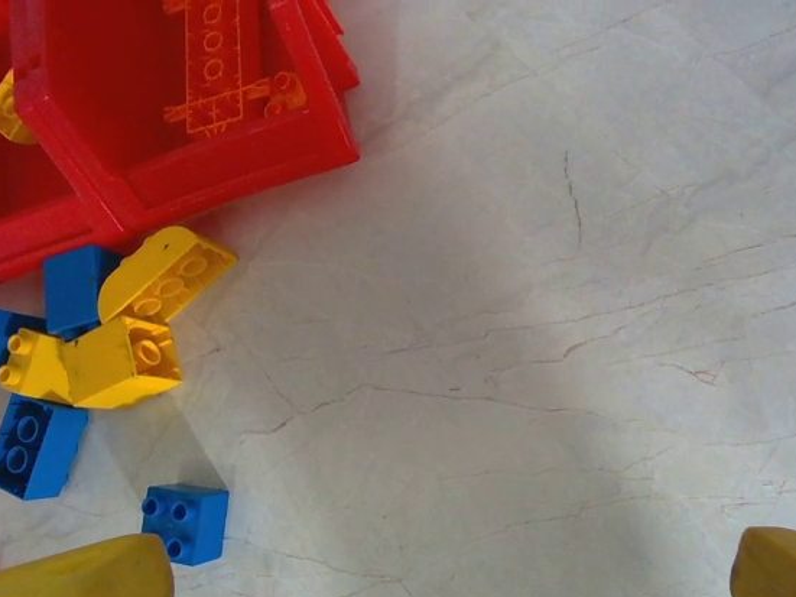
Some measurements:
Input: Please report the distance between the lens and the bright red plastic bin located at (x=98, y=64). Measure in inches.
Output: By my estimate, the bright red plastic bin located at (x=98, y=64) is 10.3 inches from the camera.
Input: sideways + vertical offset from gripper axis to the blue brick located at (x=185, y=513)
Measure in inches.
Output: The sideways and vertical offset from the gripper's axis to the blue brick located at (x=185, y=513) is 4.6 inches to the left and 4.2 inches down.
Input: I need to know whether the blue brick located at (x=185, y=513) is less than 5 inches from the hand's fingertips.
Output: nope
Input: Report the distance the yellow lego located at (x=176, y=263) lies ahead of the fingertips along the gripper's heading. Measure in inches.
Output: Measured along the approach axis, the fingertips are short of the yellow lego located at (x=176, y=263) by 7.4 inches.
